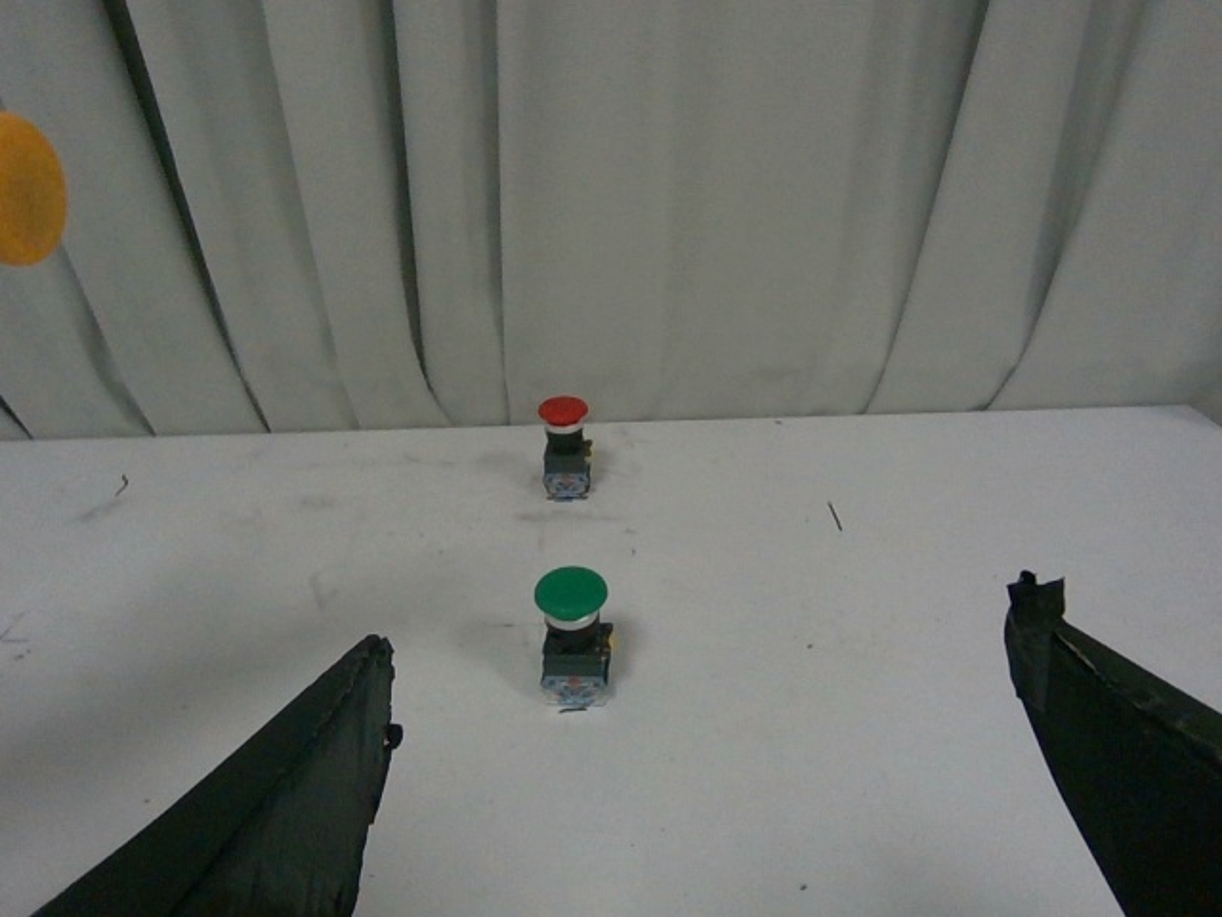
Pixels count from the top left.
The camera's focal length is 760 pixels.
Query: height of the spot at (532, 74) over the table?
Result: About 30.4 cm.
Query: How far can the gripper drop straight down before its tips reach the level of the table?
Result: About 26.4 cm.
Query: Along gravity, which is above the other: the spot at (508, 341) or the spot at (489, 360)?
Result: The spot at (508, 341).
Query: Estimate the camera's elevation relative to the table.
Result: About 33.5 cm.
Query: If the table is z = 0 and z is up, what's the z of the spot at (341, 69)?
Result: About 31.1 cm.
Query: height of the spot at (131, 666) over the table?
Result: About 0.0 cm.
